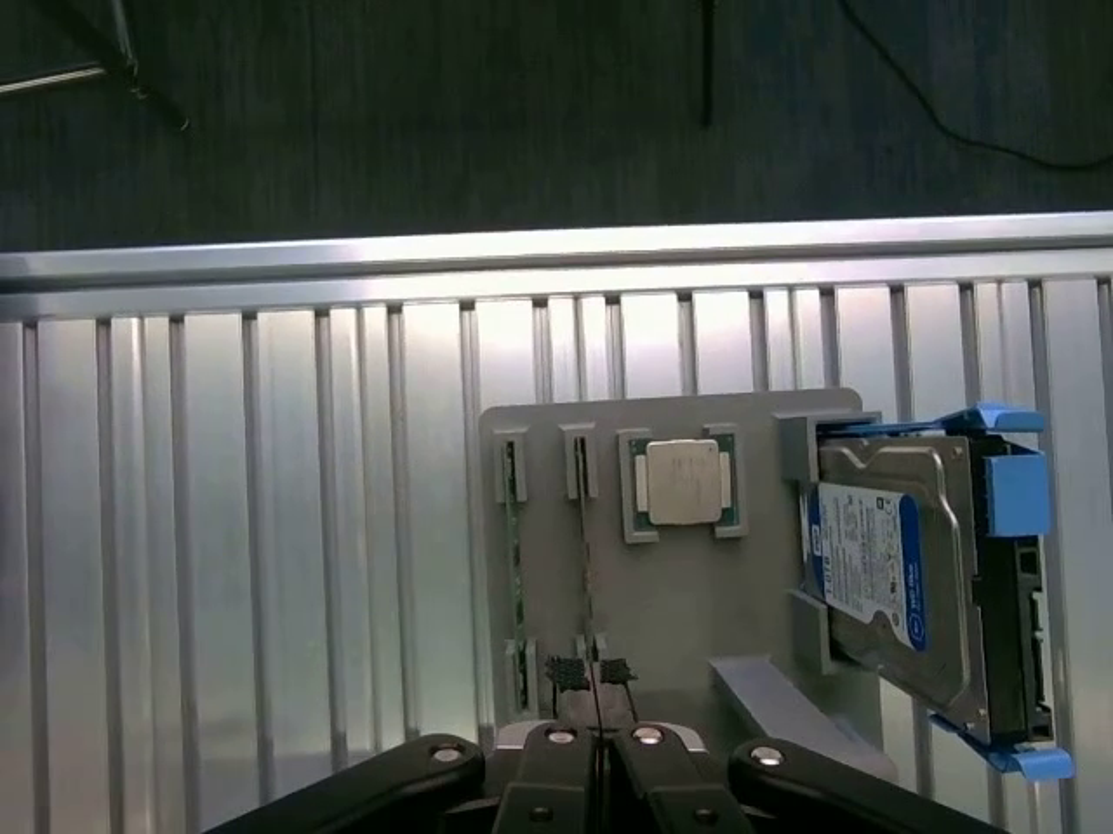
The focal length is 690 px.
Copying the photo's arrangement of the hard drive @ (x=926, y=595) and the square silver processor @ (x=682, y=494) onto a shelf, which side would the hard drive @ (x=926, y=595) occupy, right or left?
a. right
b. left
a
Would the square silver processor @ (x=682, y=494) have to move rightward in the image to sit directly above or below the hard drive @ (x=926, y=595)?
a. no
b. yes
b
